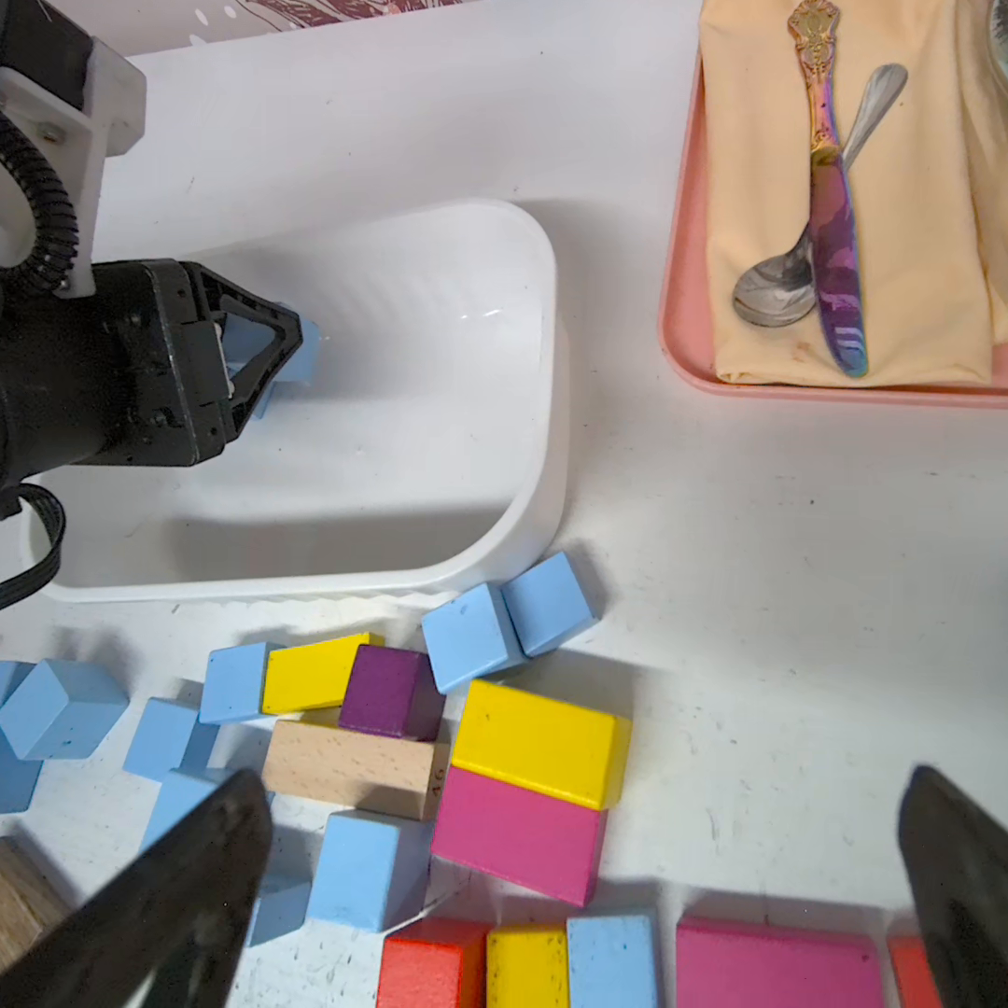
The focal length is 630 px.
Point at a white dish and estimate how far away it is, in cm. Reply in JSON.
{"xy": [394, 481], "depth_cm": 30.9}
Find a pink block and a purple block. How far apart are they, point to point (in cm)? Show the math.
Pink block: at (518, 834), depth ≈ 22.2 cm
Purple block: at (394, 702), depth ≈ 23.9 cm
Gap in the image plane ≈ 6.1 cm
Depth gap = 23.9 - 22.2 = 1.7 cm
Total distance = √(gap in the image plane² + depth gap²) = √(6.1² + 1.7²) = 6.3 cm
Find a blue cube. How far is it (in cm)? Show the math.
Position in the image: (369, 885)
Opposite edges: (319, 860), (425, 884)
Size in the image = √((425 - 319)² + (884 - 860)²) = 109 px
Actual size ≈ 3.9 cm
Depth = focal length · actual size / size in the image = 630 · 3.9 / 109 = 22.5 cm
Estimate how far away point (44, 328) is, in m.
0.19
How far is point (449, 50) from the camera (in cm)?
44.0
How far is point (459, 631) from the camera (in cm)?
24.3
